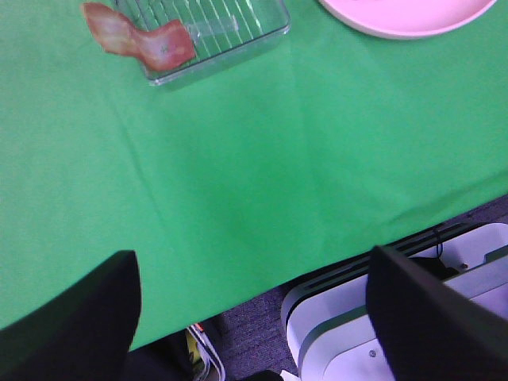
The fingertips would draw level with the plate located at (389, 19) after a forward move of 291 millimeters.
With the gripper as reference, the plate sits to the right.
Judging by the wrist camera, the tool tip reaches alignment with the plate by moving up.
